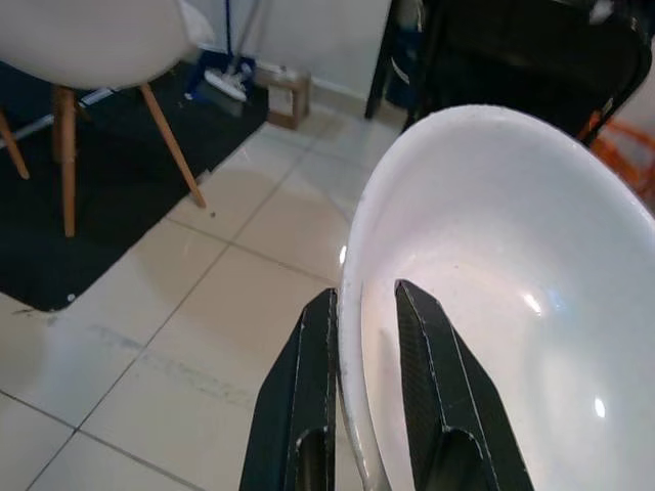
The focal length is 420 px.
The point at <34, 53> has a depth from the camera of 858 mm.
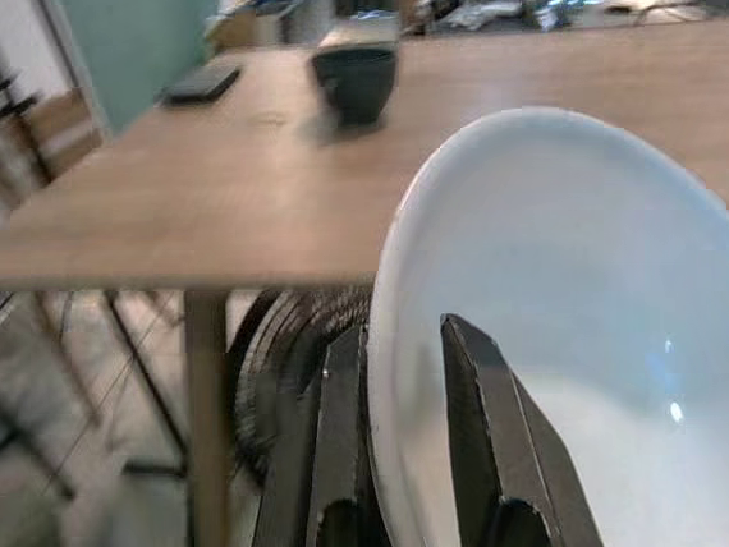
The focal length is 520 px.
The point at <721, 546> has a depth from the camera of 128 mm.
